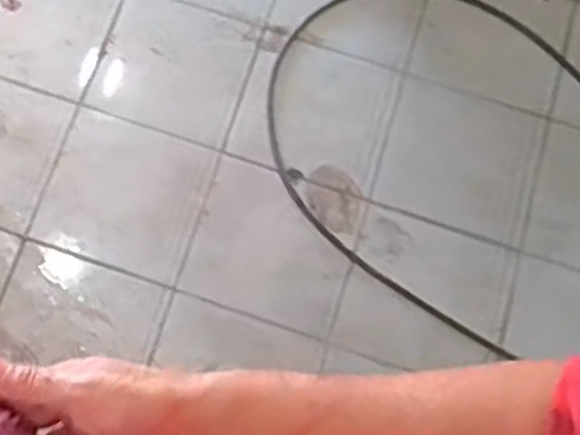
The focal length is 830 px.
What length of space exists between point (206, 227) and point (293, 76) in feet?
1.20

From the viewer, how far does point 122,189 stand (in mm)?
1543

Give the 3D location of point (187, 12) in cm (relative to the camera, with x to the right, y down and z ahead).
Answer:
(-21.9, -42.2, 170.8)

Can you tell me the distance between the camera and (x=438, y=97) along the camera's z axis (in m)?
1.76

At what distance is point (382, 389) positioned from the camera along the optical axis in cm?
47.5

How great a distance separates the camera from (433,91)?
1759 mm

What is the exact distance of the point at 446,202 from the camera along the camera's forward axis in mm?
1682

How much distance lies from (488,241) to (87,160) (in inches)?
30.23

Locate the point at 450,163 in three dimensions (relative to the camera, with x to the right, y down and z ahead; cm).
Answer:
(29.0, -10.4, 171.6)

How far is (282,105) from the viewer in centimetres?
166.9

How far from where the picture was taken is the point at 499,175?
1719 mm

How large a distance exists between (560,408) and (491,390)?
34 millimetres

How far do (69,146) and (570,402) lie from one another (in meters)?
1.24

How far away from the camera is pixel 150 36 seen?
1667mm

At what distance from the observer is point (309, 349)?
154.1 centimetres

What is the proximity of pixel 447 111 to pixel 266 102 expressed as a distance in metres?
0.36

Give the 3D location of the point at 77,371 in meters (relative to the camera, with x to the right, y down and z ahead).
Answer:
(-0.123, 0.088, 0.459)
